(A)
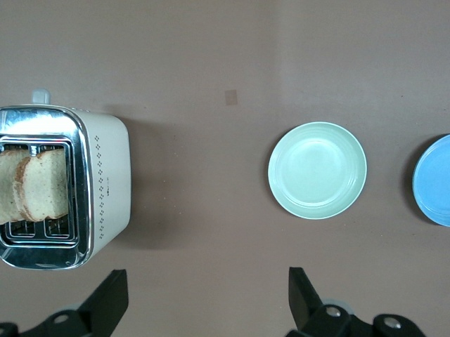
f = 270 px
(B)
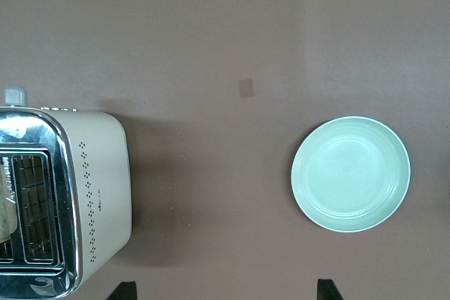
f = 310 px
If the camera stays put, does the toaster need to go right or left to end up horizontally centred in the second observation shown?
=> Right.
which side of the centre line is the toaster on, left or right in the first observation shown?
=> Left.
